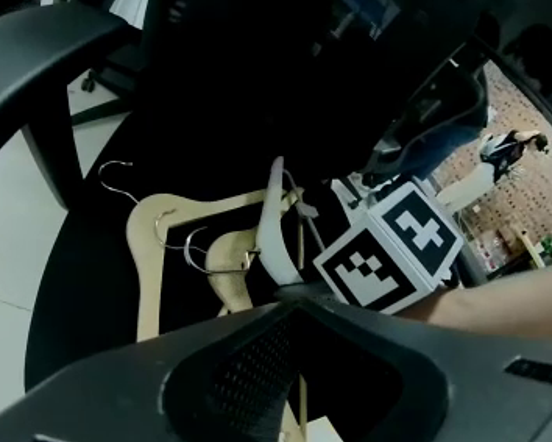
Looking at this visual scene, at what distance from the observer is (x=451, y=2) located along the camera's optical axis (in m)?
0.26

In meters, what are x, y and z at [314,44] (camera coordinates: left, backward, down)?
(-0.060, -0.320, -0.291)

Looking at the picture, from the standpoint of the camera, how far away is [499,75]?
233.9cm

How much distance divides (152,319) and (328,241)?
1.035 feet

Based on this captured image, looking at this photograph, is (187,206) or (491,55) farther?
(491,55)

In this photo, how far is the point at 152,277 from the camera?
0.784 feet

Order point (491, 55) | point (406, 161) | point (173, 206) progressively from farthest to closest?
point (406, 161) → point (491, 55) → point (173, 206)

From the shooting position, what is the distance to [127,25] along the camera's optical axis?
411mm

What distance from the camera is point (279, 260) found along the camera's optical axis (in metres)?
0.30

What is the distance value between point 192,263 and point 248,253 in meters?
0.08

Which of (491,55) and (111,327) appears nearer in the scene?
(111,327)

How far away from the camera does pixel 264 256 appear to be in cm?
30.6

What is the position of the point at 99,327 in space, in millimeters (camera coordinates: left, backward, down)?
(164, -191, 103)

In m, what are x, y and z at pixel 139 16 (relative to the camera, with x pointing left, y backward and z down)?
(0.346, -0.400, -0.471)

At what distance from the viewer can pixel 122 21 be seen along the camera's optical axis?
1.307 ft

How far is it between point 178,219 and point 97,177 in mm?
114

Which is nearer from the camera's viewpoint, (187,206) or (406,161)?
(187,206)

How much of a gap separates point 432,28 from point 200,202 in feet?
1.74

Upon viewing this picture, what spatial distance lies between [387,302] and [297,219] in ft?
0.96

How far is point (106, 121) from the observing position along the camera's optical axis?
2.585 feet

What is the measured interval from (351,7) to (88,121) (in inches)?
37.01

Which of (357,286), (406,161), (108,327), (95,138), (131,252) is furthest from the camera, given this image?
(406,161)

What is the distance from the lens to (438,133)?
1.10 m
